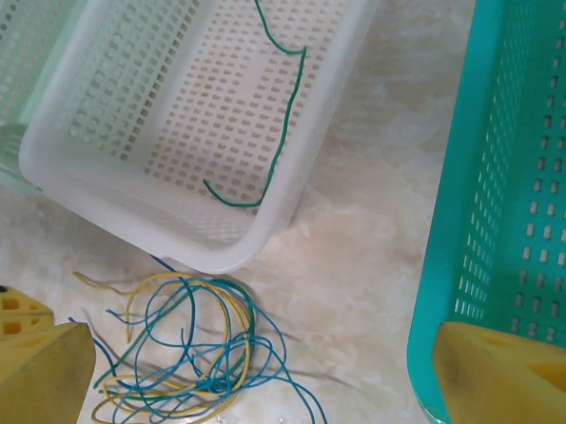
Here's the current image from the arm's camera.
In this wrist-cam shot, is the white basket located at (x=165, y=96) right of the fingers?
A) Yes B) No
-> B)
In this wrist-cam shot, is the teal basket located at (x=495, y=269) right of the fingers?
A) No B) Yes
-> B)
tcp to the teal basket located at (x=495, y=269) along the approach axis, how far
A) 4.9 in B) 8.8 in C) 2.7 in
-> A)
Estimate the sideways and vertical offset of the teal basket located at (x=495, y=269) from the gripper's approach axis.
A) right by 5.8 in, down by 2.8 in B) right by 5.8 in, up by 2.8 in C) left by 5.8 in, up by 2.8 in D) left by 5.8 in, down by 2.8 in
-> A)
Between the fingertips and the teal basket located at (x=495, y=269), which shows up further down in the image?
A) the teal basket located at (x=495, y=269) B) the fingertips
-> B)
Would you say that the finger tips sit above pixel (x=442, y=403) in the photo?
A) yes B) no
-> A)
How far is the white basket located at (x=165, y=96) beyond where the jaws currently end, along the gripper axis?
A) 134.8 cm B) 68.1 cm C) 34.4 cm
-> C)
